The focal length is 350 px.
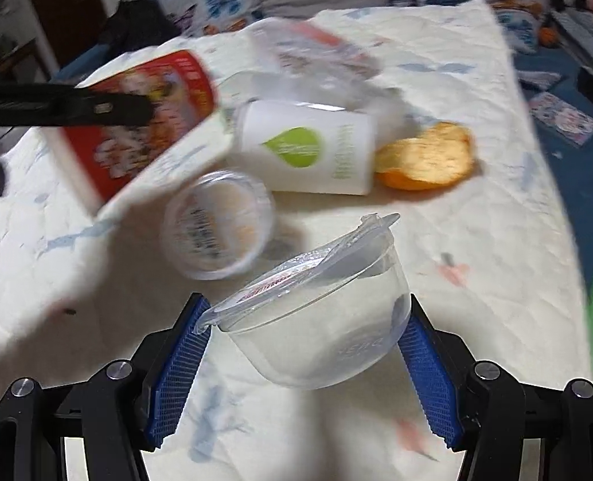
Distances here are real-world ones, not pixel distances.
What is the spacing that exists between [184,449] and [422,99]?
0.329 meters

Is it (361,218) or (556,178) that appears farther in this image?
(556,178)

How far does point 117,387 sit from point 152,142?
16.2 centimetres

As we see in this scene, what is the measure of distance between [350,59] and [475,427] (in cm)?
25.3

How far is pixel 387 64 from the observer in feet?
1.173

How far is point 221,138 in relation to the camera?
1.041ft

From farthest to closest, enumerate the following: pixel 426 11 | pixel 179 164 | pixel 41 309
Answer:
pixel 426 11 > pixel 179 164 > pixel 41 309

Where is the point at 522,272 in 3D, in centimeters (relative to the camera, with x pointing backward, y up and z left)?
(-17.2, -2.1, -12.8)

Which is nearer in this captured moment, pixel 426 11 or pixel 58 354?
pixel 58 354

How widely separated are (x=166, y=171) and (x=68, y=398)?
0.854 ft

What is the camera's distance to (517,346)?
14.8 cm

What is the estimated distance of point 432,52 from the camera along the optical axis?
359 millimetres

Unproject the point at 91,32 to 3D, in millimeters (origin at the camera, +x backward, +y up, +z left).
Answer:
(-1969, 1510, 1552)

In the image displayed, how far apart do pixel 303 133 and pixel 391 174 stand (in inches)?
2.40

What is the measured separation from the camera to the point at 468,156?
21.2cm

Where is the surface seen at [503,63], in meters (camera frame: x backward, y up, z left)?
(-0.307, 0.191, -0.231)

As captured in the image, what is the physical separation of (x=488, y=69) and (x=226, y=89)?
278 millimetres

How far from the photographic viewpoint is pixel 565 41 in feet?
3.008

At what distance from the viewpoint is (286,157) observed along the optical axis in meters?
0.202

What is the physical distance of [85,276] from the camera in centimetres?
23.8

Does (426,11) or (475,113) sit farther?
(426,11)

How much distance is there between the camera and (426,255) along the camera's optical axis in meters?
0.195

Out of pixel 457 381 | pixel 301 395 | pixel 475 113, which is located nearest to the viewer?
pixel 457 381
